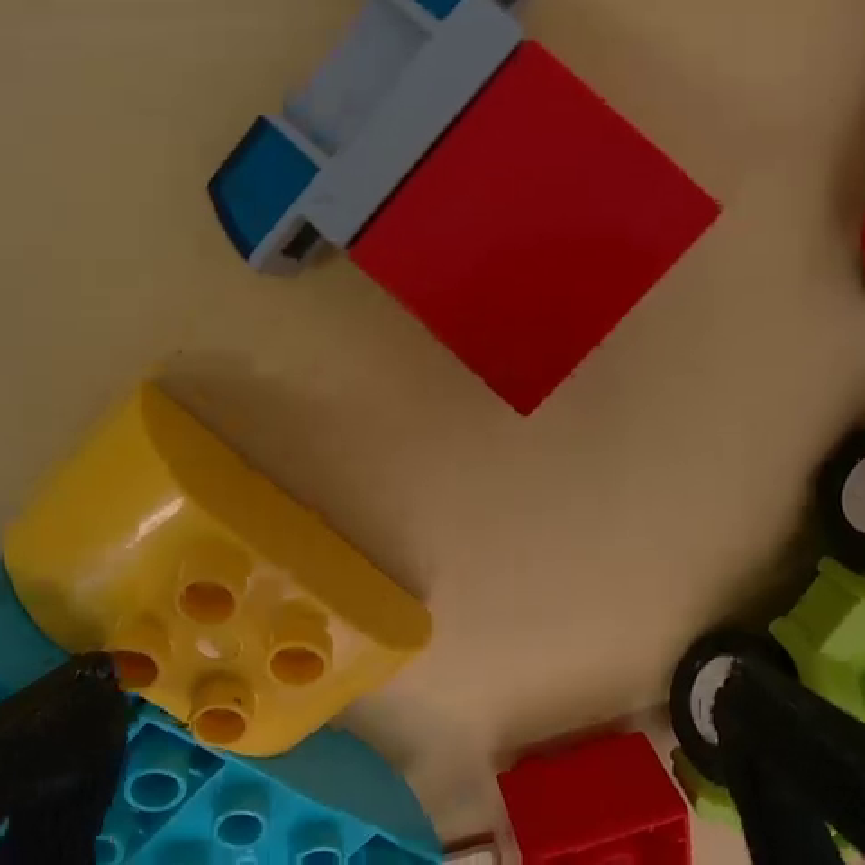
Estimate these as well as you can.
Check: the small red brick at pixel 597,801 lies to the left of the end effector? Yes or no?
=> No.
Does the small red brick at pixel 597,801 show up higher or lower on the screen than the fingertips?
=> Lower.
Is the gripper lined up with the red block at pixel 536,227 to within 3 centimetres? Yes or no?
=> No.
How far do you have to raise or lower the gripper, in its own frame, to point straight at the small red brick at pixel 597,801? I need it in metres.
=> 0.054 metres down.
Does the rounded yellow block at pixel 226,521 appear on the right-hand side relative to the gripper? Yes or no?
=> No.
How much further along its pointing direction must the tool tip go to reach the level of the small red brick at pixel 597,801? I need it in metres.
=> 0.024 metres.
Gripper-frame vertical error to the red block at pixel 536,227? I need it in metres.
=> 0.059 metres up.
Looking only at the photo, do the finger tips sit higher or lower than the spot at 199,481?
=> Lower.
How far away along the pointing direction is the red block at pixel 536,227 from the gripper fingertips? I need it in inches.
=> 0.6 inches.
